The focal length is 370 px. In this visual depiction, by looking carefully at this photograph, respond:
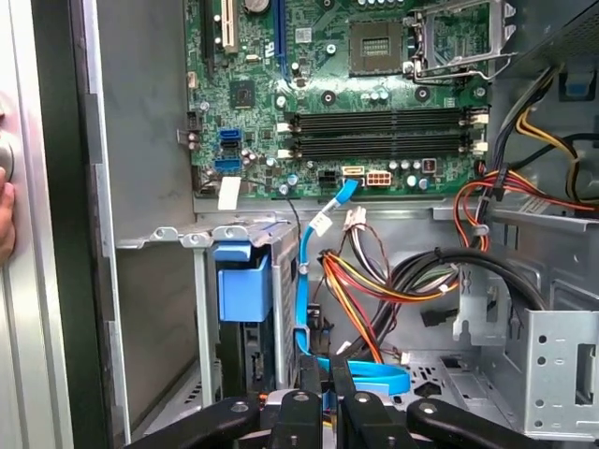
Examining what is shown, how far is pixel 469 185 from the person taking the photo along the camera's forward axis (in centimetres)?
27.6

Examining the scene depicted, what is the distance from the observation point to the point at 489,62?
273 mm

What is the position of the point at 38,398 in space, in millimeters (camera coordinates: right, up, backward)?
(-275, -179, -387)

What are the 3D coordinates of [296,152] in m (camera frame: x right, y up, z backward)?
(-0.003, 0.063, -0.298)

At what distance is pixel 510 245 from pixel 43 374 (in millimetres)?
456

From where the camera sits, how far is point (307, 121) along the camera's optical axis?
0.987 ft

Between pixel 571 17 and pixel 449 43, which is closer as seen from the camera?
pixel 571 17

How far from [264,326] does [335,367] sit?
0.189 ft

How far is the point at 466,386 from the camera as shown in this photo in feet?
0.95

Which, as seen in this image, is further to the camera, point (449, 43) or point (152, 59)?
point (449, 43)

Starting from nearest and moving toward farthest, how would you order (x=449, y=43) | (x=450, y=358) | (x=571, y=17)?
(x=571, y=17)
(x=449, y=43)
(x=450, y=358)

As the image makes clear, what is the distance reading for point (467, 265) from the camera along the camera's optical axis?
26.3 cm

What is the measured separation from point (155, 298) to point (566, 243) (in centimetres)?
25.6

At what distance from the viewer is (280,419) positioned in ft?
0.32

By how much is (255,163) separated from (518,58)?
0.21 m

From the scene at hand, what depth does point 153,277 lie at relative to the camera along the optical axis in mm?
263

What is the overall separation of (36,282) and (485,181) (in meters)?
0.42

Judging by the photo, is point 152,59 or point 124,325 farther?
point 152,59

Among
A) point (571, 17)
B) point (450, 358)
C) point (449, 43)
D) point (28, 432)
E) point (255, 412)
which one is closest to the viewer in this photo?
point (255, 412)

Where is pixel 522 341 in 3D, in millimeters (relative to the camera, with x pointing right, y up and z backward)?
(103, -52, -169)

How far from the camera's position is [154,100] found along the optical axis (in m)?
0.27

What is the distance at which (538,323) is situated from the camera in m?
0.16

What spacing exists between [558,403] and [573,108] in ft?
0.78
